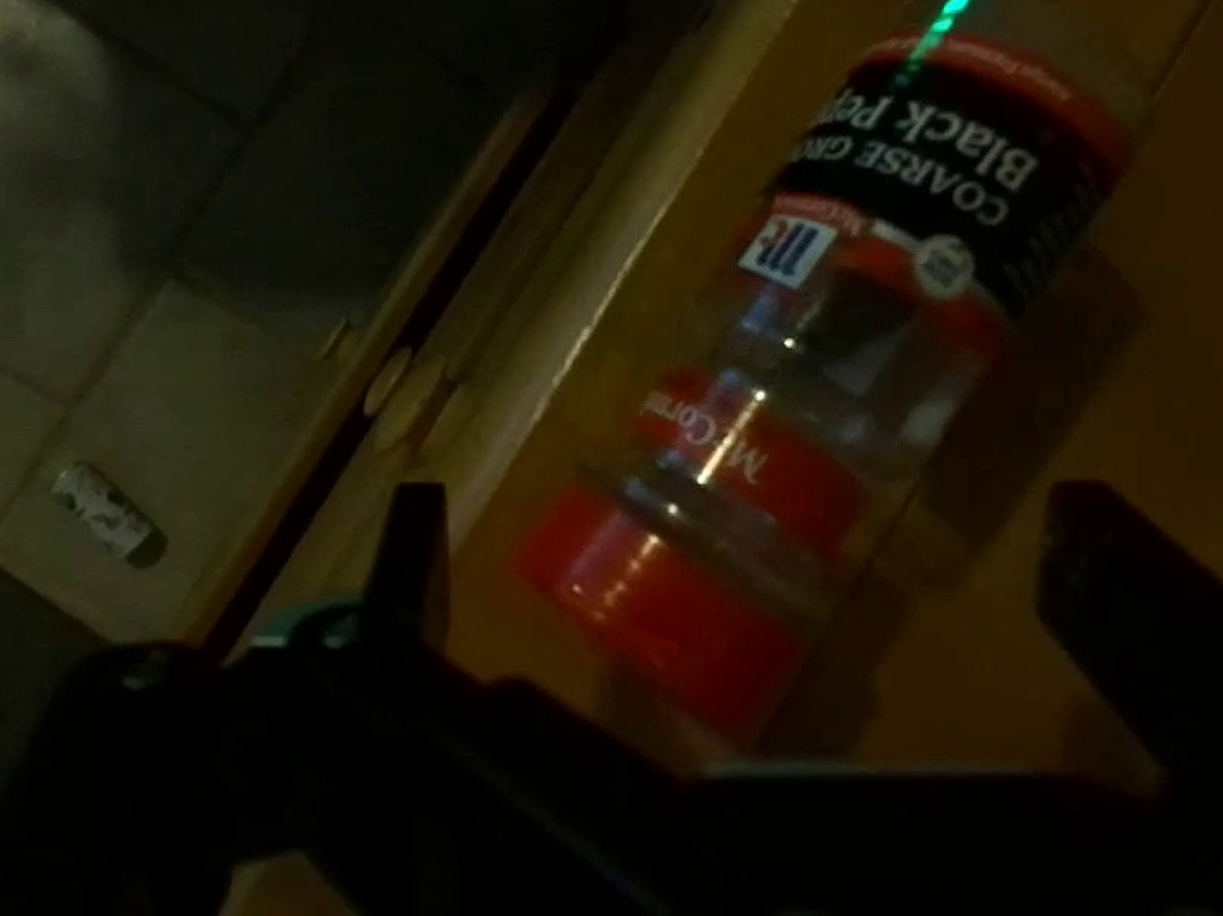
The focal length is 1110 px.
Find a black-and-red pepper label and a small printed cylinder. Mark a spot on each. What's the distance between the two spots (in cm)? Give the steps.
Black-and-red pepper label: pixel (932, 171), depth ≈ 18.1 cm
Small printed cylinder: pixel (101, 513), depth ≈ 100.8 cm
Gap in the image plane ≈ 48.9 cm
Depth gap = 100.8 - 18.1 = 82.7 cm
Total distance = √(gap in the image plane² + depth gap²) = √(48.9² + 82.7²) = 96.1 cm
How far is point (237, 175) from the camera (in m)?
1.021
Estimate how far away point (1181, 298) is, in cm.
26.0
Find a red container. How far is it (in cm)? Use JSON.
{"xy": [849, 349], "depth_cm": 18.2}
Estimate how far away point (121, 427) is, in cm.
101.6
